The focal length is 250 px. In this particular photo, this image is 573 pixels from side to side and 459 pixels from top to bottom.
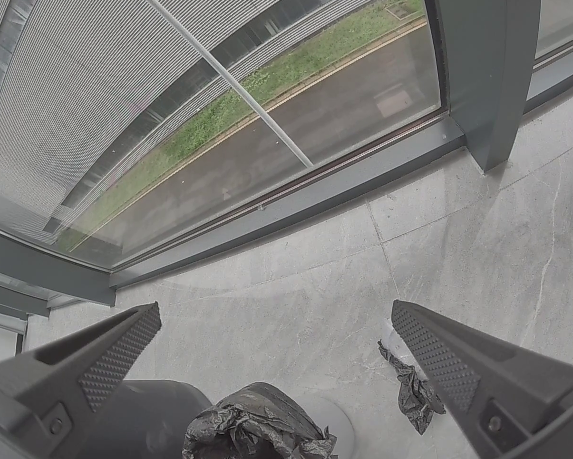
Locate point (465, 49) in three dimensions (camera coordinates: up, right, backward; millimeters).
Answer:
(238, 261, -244)

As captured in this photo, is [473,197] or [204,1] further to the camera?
[473,197]

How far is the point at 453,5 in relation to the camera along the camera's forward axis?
0.647 feet

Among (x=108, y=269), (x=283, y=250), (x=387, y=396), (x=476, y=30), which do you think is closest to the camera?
(x=476, y=30)

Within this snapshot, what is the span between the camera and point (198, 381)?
25.71 inches

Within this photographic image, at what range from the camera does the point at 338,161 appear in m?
0.564

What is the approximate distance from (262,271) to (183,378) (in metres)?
0.433

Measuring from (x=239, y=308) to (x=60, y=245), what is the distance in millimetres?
744

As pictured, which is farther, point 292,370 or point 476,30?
point 292,370

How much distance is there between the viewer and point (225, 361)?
630 mm

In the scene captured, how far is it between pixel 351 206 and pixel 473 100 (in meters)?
0.337

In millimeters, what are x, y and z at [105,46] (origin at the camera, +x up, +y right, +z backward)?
(261, -272, -244)

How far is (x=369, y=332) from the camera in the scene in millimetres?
481

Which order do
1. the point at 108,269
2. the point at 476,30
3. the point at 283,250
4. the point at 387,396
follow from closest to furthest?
the point at 476,30
the point at 387,396
the point at 283,250
the point at 108,269

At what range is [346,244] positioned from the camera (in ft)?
1.819

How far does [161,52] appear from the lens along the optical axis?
282mm

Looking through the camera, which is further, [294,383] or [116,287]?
[116,287]

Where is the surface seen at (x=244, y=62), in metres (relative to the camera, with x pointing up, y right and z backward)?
(0.263, -0.066, -0.330)

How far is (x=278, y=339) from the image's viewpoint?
573 millimetres

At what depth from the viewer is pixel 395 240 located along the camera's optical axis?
19.74 inches

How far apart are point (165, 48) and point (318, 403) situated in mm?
710

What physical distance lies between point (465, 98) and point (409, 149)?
162mm

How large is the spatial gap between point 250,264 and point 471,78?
0.641m
